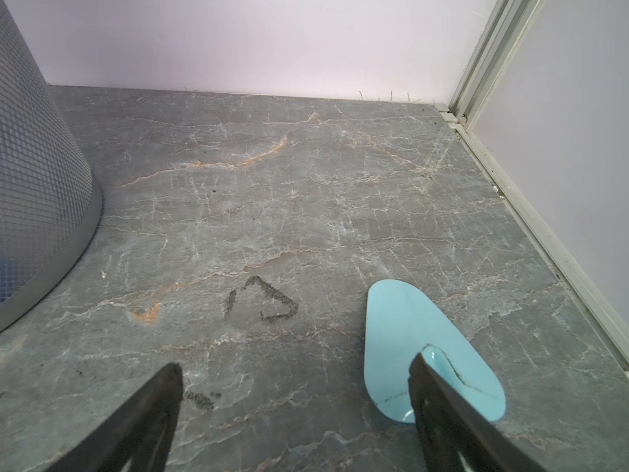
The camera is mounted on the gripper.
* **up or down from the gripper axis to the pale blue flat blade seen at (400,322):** down
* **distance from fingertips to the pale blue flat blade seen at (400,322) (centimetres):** 9.6
